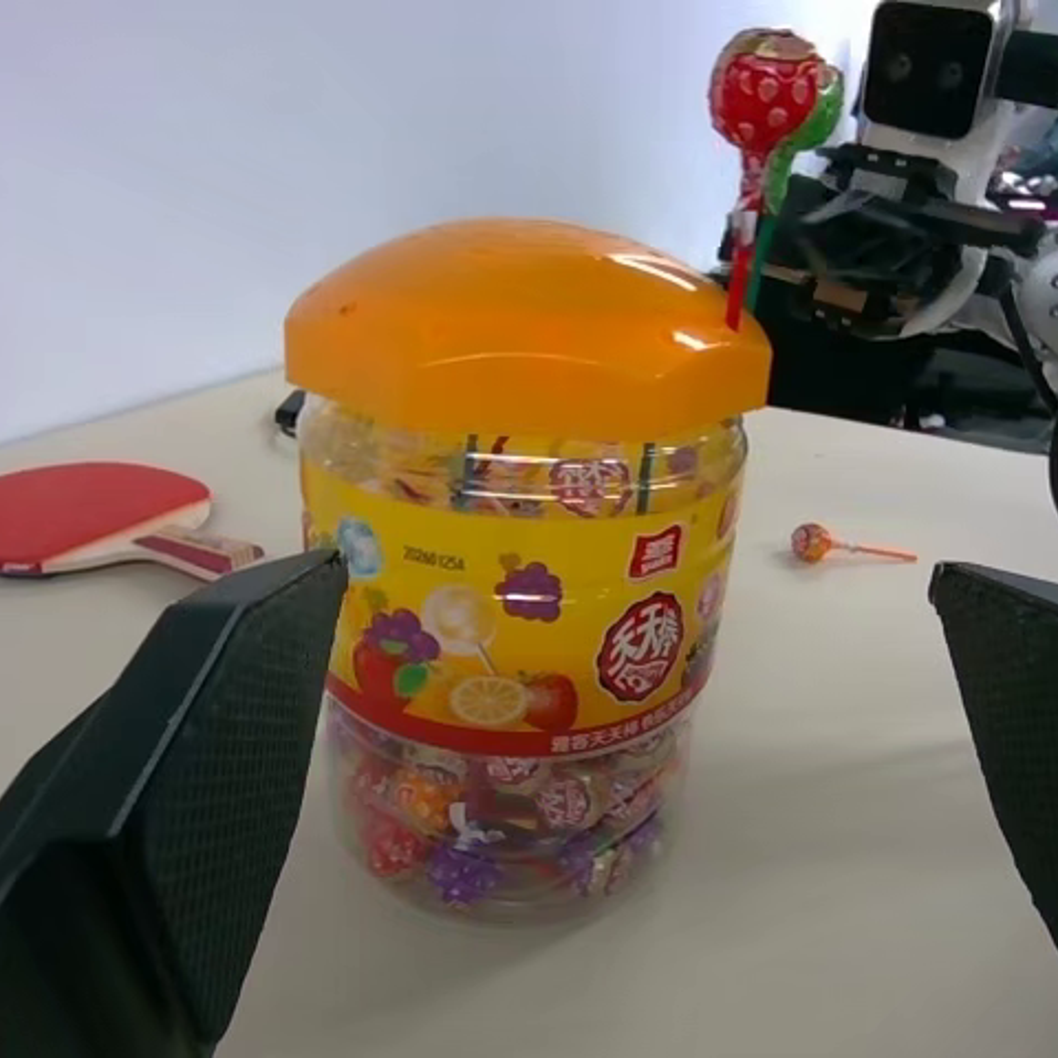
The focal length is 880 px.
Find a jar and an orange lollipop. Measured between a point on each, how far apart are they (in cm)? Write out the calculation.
Jar: at (523, 441), depth ≈ 20.9 cm
Orange lollipop: at (812, 541), depth ≈ 51.4 cm
Difference in the image plane ≈ 15.3 cm
Depth difference = 51.4 - 20.9 = 30.5 cm
Straight-line distance = √(difference in the image plane² + depth difference²) = √(15.3² + 30.5²) = 34.1 cm
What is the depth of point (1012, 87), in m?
0.298
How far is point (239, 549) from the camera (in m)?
0.441
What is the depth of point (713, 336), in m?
0.216
